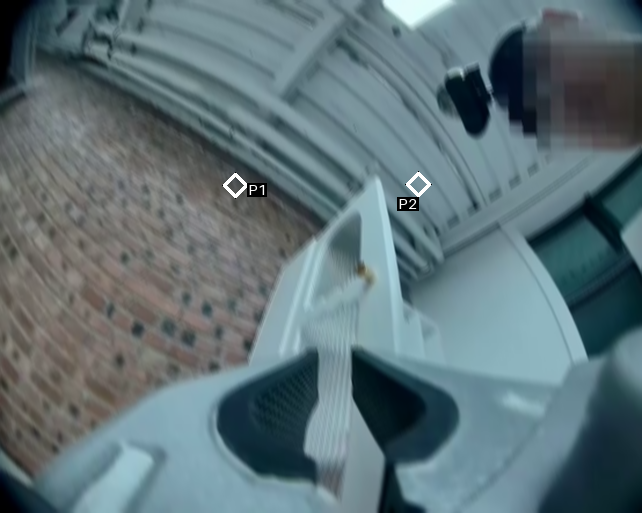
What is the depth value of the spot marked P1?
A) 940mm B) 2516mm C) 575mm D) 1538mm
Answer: A
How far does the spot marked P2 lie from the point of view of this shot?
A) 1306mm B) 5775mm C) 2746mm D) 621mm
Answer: A
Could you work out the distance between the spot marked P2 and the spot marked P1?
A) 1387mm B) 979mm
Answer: A
